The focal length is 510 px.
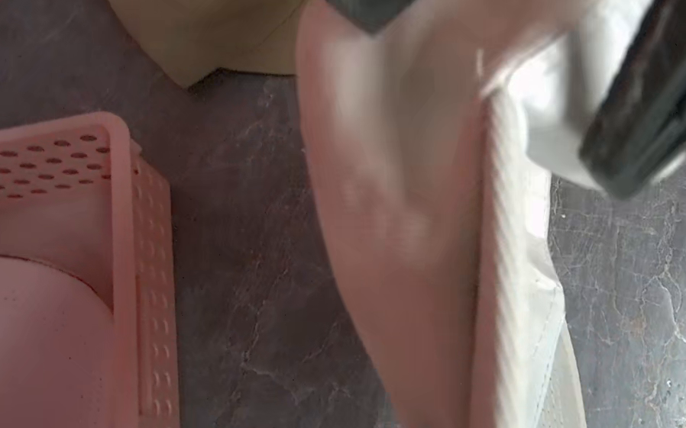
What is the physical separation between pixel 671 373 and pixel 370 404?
200 mm

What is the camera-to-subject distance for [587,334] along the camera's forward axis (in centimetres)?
32.6

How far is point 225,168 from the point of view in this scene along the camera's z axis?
413mm

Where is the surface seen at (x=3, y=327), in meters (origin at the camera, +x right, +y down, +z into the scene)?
(-0.193, 0.062, 0.376)

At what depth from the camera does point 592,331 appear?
0.327 metres

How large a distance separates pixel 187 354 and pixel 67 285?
79mm

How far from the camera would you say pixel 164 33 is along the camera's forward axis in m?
0.407

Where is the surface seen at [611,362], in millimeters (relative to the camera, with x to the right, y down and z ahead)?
(179, 95, 318)

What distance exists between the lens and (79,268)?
40.7 cm

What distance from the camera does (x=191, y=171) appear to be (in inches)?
16.44

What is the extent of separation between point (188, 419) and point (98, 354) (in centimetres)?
6.6

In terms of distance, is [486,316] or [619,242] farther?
[619,242]

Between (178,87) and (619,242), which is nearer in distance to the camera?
(619,242)

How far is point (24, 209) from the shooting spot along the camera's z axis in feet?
1.378

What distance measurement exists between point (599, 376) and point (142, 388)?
269mm

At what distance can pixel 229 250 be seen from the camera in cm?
39.4

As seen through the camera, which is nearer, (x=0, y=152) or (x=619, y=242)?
(x=619, y=242)
